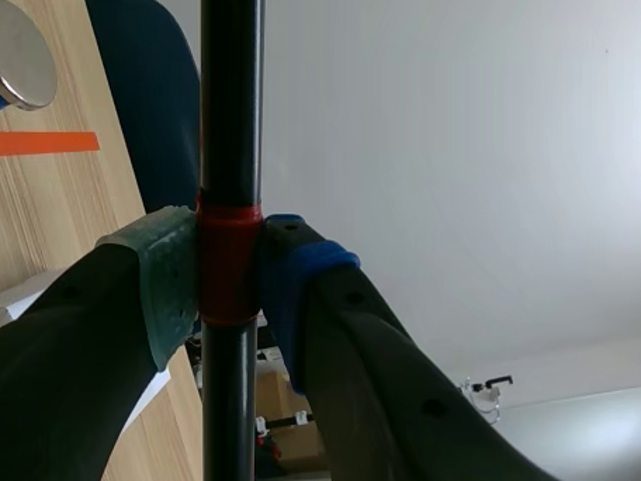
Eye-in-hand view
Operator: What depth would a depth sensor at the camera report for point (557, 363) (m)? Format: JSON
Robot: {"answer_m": 2.6}
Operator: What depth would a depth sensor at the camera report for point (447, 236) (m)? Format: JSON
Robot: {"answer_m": 2.0}
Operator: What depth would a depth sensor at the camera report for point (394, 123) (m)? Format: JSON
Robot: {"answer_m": 1.6}
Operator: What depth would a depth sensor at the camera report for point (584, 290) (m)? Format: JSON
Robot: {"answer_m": 2.3}
